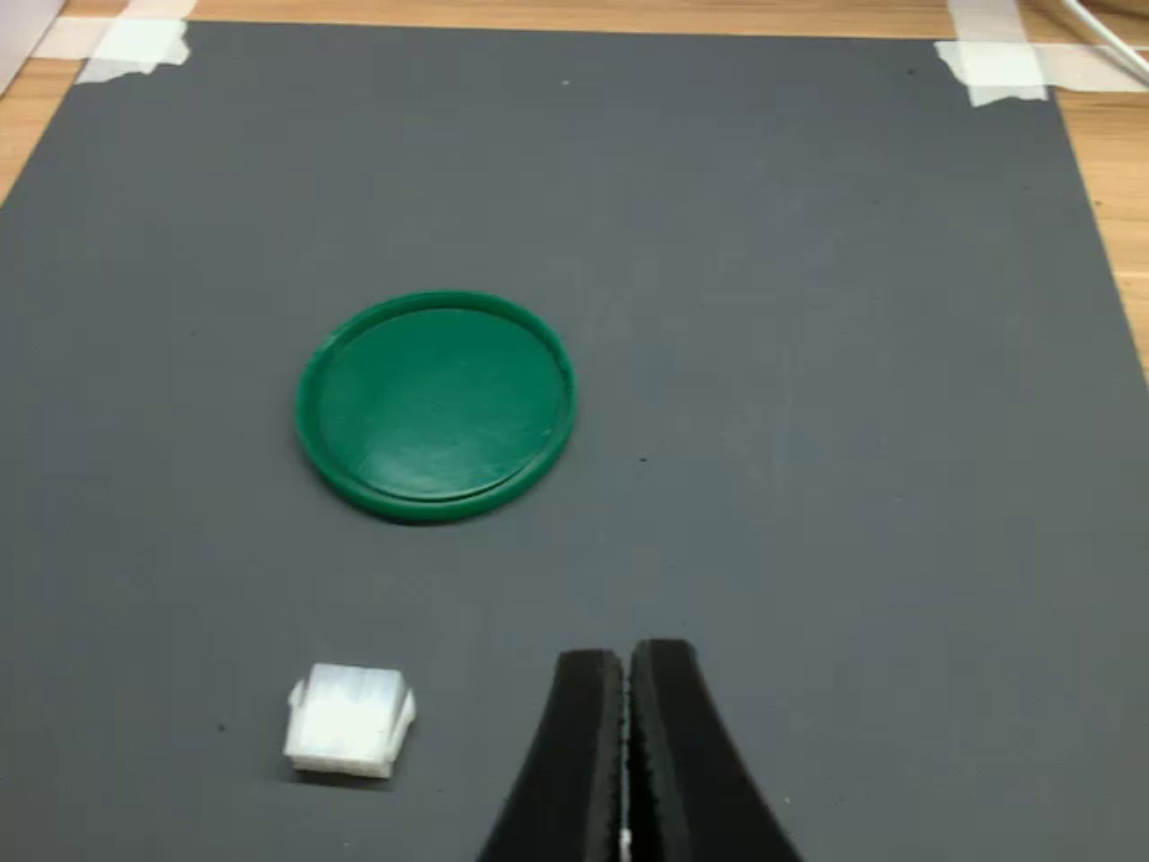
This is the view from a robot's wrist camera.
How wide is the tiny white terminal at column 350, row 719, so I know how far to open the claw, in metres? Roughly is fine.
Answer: Roughly 0.03 m.
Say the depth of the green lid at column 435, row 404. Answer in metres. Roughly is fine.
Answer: Roughly 0.34 m.
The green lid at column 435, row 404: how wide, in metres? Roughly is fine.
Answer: Roughly 0.08 m.
